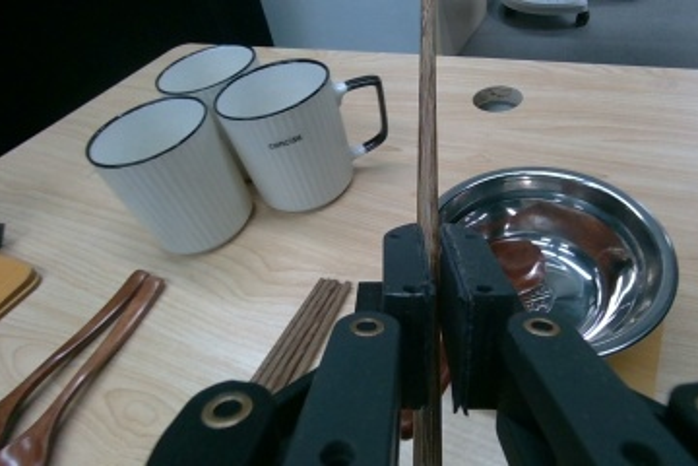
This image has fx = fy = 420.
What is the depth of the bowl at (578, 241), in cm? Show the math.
Real size ≈ 12.8 cm
Edges: (497, 170), (653, 327)
Size in pixels = √((653 - 497)² + (327 - 170)²) = 221 px
Distance from the camera = focal length · real size / size in pixels = 420 · 12.8 / 221 = 24.3 cm
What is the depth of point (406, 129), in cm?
41.5
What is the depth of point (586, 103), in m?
0.396
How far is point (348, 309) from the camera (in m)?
0.279
